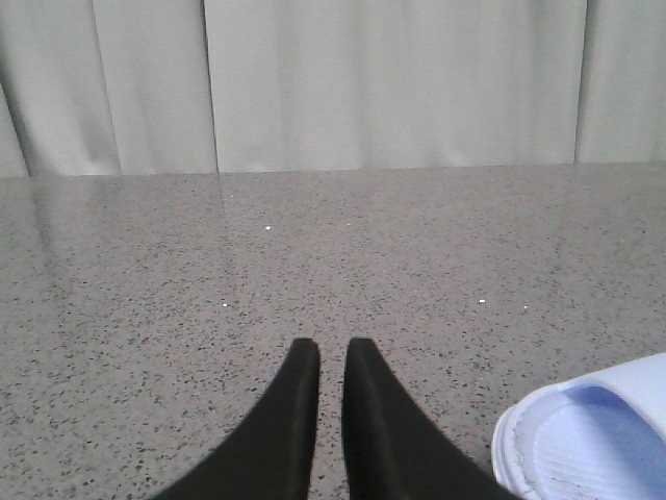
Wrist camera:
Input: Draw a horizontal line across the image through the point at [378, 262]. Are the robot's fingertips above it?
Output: No.
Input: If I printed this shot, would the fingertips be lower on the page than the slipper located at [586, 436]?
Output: No.
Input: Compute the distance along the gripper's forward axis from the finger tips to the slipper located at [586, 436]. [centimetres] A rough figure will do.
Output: About 6 centimetres along the axis.
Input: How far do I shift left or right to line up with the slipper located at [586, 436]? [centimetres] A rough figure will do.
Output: Close to 10 centimetres to the right.
